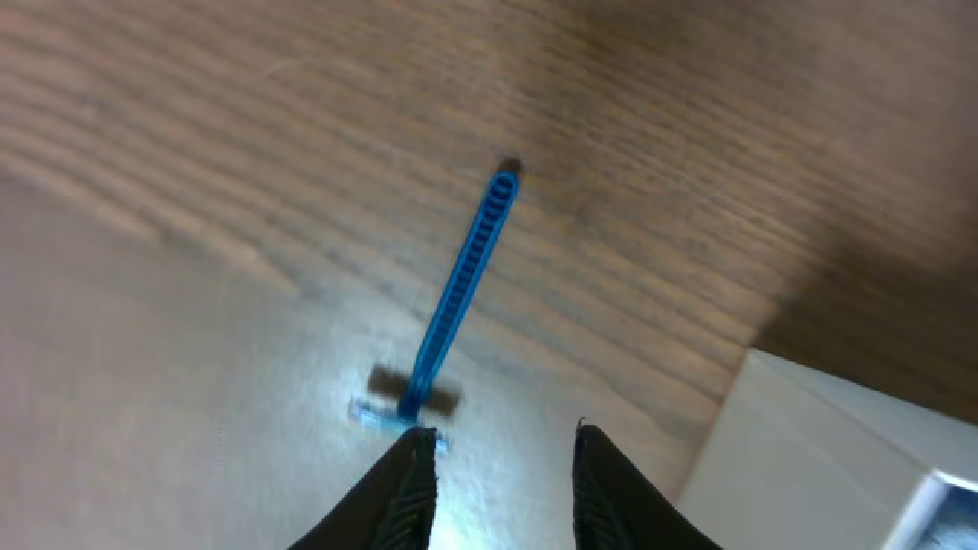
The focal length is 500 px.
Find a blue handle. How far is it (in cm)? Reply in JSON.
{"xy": [505, 185], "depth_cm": 19.6}
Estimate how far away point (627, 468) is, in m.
0.077
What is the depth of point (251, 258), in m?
0.204
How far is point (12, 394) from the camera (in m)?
0.216
